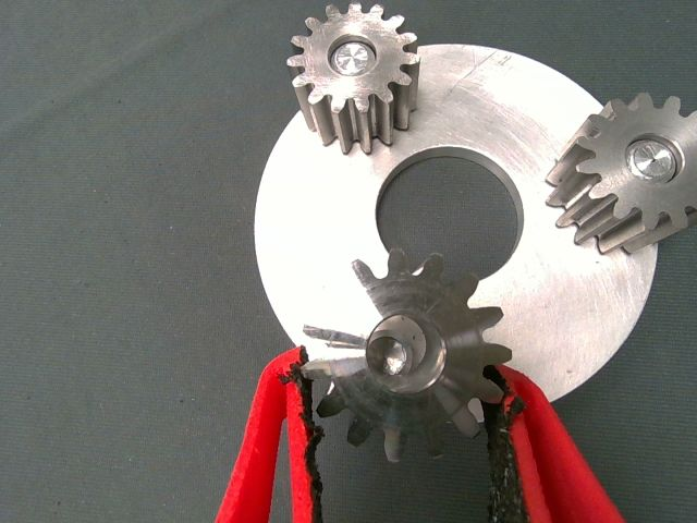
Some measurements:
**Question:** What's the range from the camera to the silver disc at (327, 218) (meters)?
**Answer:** 0.148 meters

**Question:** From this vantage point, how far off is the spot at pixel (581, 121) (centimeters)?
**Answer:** 15.0 centimeters

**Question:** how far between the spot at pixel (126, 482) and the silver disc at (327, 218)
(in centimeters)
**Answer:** 11.1 centimeters

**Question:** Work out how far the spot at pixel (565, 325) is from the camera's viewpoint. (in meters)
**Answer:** 0.136 meters

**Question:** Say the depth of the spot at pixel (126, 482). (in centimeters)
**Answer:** 13.9 centimeters

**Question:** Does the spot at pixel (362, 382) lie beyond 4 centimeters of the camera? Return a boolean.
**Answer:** true

